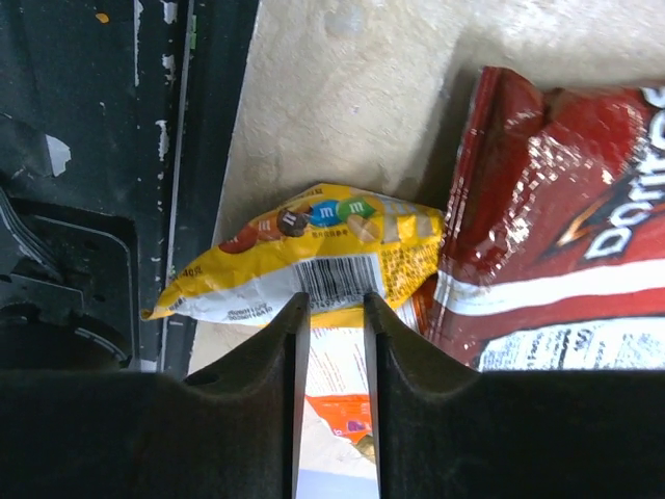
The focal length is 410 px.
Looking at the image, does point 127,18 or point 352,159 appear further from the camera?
point 352,159

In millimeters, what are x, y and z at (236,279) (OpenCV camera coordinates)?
(-37, 9, 146)

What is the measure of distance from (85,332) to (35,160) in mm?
97

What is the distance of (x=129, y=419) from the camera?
0.106 ft

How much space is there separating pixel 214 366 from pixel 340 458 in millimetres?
391

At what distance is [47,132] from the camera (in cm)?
13.7

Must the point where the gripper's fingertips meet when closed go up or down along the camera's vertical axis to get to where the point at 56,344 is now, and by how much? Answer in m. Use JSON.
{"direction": "down", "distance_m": 0.027}

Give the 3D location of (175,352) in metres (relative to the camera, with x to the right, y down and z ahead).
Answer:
(-0.107, 0.064, 0.264)

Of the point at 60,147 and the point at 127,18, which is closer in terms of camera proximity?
the point at 127,18

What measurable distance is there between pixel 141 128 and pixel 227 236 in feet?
0.187

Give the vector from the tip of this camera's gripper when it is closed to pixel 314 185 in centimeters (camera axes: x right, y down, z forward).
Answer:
(-0.8, -4.2, 0.5)

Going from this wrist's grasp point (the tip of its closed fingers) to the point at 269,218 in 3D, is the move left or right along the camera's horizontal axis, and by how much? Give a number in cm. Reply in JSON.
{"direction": "left", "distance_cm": 2.4}

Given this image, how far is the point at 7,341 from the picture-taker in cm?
18.7

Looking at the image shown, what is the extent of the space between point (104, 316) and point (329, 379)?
12.5 centimetres

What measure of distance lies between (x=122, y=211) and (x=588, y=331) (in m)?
0.196

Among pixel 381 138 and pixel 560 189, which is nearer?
pixel 560 189

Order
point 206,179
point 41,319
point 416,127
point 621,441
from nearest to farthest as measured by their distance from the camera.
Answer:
1. point 621,441
2. point 416,127
3. point 206,179
4. point 41,319

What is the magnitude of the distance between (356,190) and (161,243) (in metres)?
0.092

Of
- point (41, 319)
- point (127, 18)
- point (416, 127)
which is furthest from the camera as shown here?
point (41, 319)

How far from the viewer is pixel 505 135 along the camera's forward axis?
10.8 cm

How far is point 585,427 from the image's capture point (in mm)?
31

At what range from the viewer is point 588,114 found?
10.5cm

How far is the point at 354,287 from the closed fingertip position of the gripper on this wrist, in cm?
0.9

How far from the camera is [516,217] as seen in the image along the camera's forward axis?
0.119m

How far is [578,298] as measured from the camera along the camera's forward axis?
5.92 inches

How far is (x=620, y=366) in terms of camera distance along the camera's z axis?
0.177m

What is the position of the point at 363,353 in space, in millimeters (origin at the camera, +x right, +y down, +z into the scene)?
(11, 44, 182)
